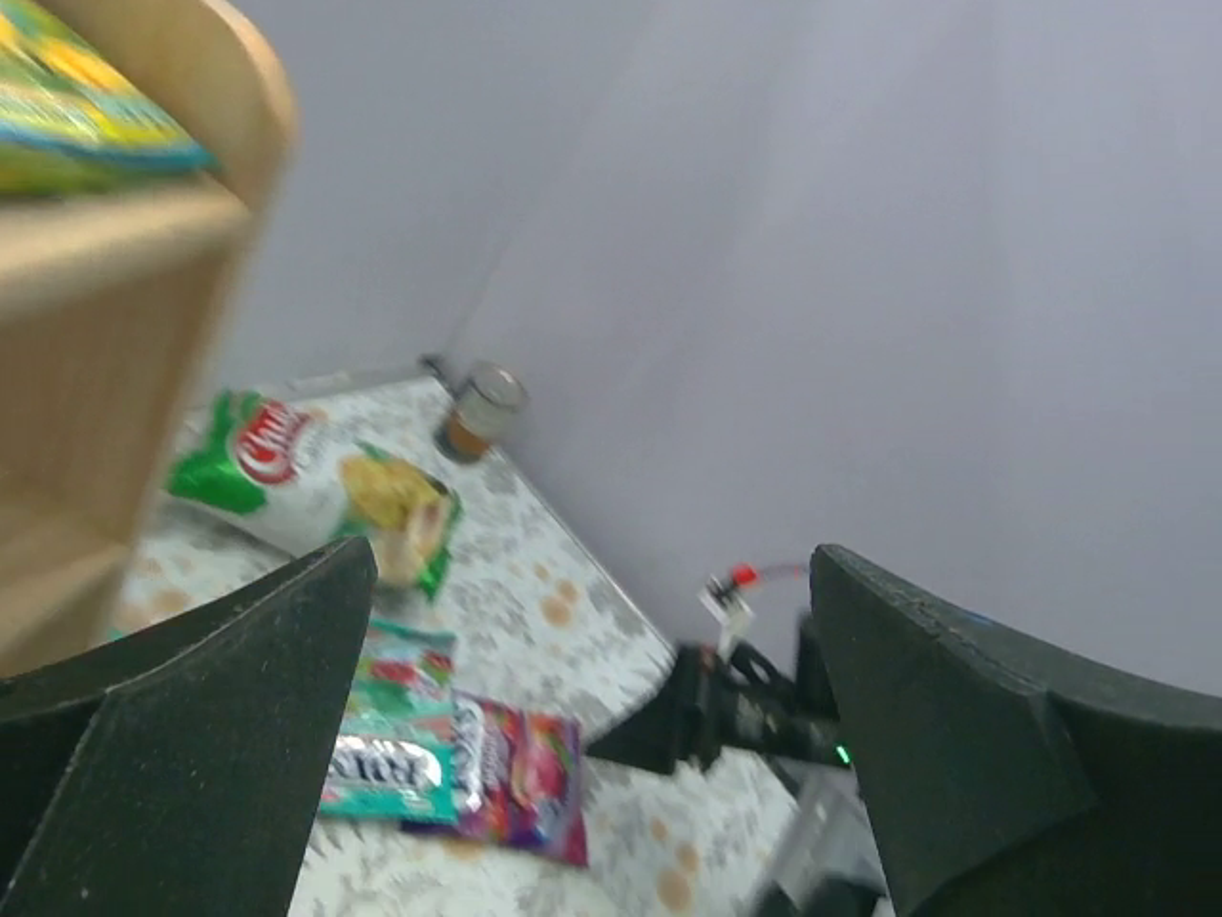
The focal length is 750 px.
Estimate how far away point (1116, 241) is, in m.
0.641
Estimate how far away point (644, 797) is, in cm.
74.5
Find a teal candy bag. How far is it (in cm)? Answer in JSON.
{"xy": [392, 768], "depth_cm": 59.6}
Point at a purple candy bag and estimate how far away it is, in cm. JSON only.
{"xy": [516, 772], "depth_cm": 64.7}
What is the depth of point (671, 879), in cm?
69.8
